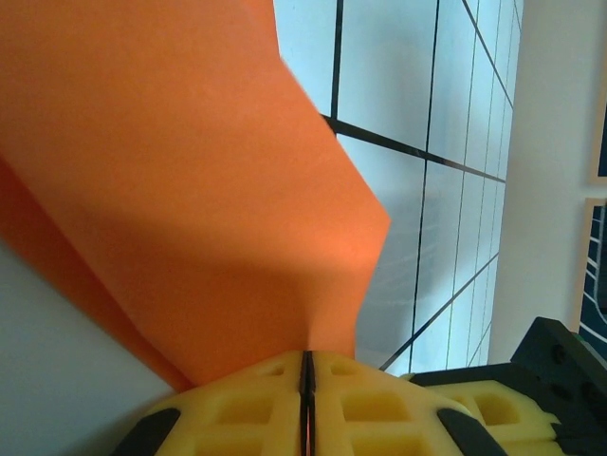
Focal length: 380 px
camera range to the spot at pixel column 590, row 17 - 51.9 centimeters
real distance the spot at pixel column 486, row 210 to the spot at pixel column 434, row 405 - 37.3 centimeters
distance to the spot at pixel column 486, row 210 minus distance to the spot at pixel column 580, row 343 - 26.3 centimeters
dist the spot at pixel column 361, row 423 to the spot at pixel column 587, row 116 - 64.1 centimeters
